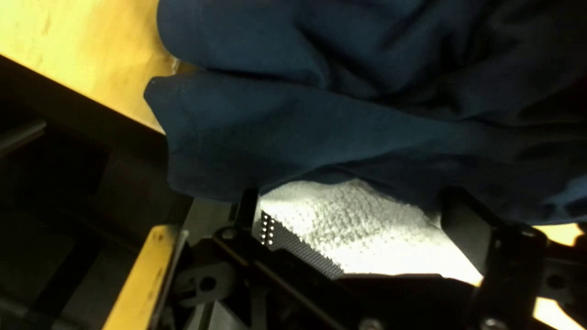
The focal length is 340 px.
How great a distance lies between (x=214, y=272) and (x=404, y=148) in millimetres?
104

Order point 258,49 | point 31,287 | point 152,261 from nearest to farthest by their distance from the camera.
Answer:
1. point 152,261
2. point 258,49
3. point 31,287

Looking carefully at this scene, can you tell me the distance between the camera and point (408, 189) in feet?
0.55

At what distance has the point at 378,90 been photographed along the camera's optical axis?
158 millimetres

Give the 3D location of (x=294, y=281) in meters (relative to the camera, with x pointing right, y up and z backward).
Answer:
(0.000, -0.030, -0.087)

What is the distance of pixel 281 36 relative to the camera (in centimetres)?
14.0

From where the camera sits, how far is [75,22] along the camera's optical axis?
169mm

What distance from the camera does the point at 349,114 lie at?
0.490ft

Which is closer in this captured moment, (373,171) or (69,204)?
(373,171)

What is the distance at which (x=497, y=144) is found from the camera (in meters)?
0.15

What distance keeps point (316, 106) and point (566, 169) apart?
4.61 inches

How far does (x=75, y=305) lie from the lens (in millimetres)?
1006

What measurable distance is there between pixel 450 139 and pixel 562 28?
58 mm

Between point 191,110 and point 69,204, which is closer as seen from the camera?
point 191,110

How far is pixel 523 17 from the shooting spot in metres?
0.14

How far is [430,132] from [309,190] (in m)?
0.07

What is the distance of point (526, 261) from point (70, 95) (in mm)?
1150

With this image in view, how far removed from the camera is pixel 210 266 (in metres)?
0.10

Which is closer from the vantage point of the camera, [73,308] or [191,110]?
[191,110]

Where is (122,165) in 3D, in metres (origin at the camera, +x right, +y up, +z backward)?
(-0.545, 0.002, -1.065)

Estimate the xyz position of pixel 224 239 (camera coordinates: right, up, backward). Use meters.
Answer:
(-0.023, -0.024, -0.111)

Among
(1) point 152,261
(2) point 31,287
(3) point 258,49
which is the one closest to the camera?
(1) point 152,261
